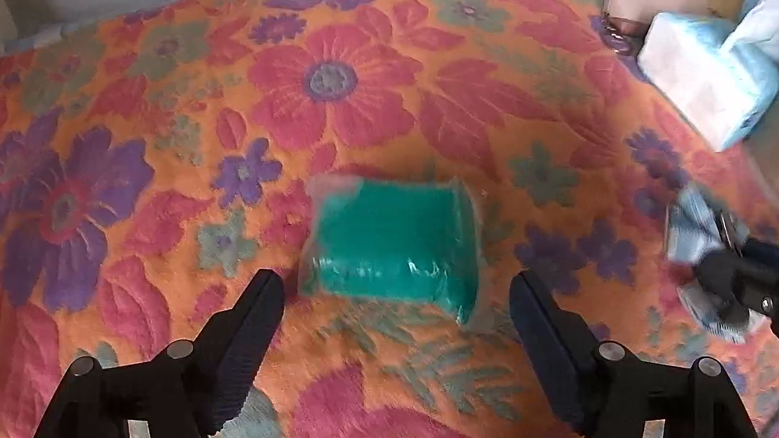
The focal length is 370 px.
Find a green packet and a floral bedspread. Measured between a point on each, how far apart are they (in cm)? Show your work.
Green packet: pixel (395, 242), depth ≈ 11.3 cm
Floral bedspread: pixel (331, 88), depth ≈ 19.5 cm
Gap in the image plane ≈ 7.6 cm
Depth gap = 19.5 - 11.3 = 8.2 cm
Straight-line distance = √(gap in the image plane² + depth gap²) = √(7.6² + 8.2²) = 11.2 cm
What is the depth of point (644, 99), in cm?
20.4
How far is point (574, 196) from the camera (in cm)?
15.5
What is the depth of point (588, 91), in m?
0.20
